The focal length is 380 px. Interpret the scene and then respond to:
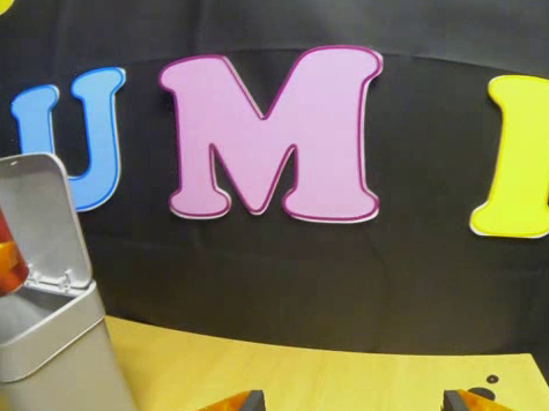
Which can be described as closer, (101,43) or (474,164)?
(474,164)

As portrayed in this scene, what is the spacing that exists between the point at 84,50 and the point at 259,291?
2.047 feet

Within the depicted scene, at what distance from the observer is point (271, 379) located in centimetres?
58.2

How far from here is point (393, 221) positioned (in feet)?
1.80

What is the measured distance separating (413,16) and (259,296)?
23.53 inches

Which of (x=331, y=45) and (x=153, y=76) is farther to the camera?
(x=153, y=76)

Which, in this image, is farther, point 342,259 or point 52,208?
point 342,259

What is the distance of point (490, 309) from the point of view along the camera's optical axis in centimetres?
55.3

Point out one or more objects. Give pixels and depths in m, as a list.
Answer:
- table [335,394]: 0.529 m

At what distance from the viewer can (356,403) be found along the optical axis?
50.2cm

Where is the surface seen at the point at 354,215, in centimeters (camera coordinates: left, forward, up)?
(-12.3, 55.8, -1.7)

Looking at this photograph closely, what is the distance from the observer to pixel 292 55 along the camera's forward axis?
50.9 centimetres

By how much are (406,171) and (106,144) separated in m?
0.52

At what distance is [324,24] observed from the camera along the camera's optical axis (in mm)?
489

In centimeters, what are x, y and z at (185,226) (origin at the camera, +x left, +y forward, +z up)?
(15.8, 63.6, -4.0)

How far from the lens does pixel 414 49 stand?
468mm

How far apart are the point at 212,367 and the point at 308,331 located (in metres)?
0.20

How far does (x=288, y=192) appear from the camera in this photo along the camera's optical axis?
56.9 centimetres
